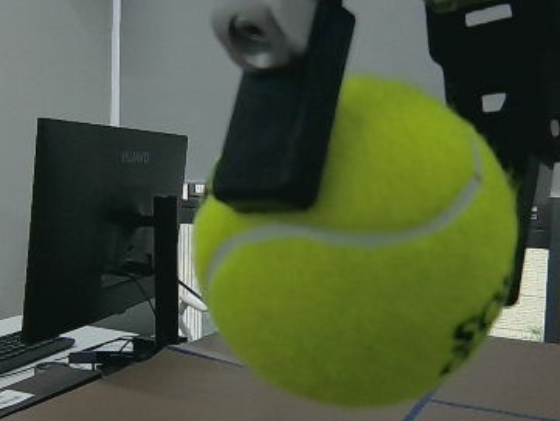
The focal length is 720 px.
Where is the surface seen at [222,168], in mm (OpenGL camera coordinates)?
(-10, 8, -129)

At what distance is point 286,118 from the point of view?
0.123 meters

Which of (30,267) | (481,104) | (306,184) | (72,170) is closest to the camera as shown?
(306,184)

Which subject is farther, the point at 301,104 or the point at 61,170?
the point at 61,170

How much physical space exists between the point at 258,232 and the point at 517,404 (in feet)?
2.850

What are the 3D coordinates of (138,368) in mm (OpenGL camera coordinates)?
(-195, -219, -990)

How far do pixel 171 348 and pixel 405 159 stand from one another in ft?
3.311

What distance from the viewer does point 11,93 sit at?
234.3cm

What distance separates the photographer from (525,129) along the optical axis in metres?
0.184

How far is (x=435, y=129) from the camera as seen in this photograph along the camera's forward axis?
0.129 m

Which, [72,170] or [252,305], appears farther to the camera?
[72,170]

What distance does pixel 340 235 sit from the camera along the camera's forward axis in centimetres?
12.2

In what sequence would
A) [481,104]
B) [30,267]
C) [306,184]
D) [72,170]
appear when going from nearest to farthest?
[306,184]
[481,104]
[30,267]
[72,170]

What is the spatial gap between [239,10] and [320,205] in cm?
3.6

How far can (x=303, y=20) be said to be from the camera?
0.125m

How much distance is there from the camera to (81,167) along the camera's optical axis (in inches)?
41.64

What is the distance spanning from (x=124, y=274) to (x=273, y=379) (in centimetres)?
111.6

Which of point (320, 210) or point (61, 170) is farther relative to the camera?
point (61, 170)

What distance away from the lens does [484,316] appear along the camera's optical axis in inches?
5.16

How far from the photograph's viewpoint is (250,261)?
0.418 feet

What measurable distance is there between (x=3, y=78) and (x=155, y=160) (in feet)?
4.098

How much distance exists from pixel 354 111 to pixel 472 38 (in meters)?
0.077

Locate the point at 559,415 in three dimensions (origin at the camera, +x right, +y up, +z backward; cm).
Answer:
(33.3, -24.5, -86.8)
